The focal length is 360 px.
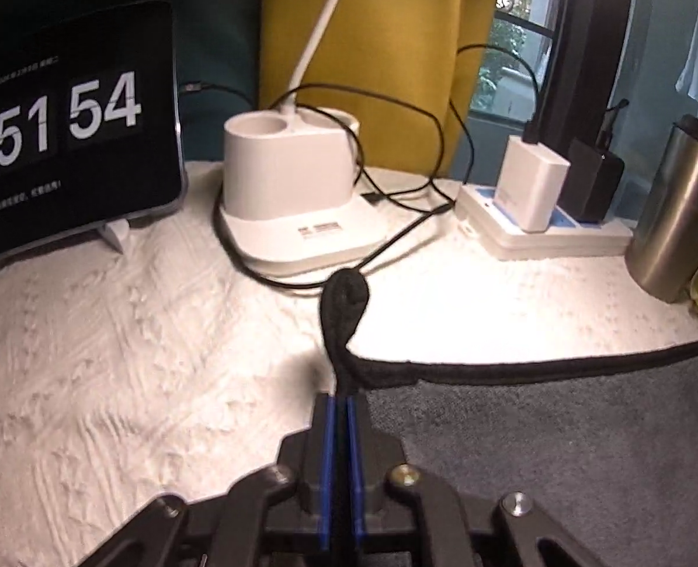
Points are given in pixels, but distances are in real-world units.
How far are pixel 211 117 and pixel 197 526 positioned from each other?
0.956 ft

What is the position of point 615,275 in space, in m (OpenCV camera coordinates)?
(0.242, -0.014, 0.259)

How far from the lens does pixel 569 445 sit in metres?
0.126

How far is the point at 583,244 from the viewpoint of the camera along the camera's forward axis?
0.856 feet

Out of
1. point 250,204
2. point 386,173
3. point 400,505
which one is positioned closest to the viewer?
point 400,505

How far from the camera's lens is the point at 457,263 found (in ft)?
0.761

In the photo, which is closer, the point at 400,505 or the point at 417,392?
the point at 400,505

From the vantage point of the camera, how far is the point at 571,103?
1.116ft

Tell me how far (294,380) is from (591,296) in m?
0.226

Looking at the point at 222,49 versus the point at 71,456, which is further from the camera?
the point at 222,49

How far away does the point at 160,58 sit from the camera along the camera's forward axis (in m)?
0.198

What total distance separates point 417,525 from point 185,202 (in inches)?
10.46

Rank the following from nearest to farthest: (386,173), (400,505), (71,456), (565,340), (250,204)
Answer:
(400,505)
(71,456)
(565,340)
(250,204)
(386,173)

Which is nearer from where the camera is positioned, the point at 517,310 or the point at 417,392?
the point at 417,392

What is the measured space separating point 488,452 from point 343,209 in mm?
181

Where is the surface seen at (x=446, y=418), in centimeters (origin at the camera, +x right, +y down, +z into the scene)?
(3.9, 5.3, 13.1)

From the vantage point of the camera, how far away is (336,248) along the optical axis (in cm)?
21.5

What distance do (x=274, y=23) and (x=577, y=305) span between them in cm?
29.3

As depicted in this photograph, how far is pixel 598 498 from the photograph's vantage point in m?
0.103

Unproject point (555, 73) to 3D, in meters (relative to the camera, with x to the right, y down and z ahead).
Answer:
(0.269, -0.282, 0.353)

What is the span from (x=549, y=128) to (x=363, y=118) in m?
0.302

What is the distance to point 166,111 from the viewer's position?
0.211m

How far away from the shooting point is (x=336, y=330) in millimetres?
136
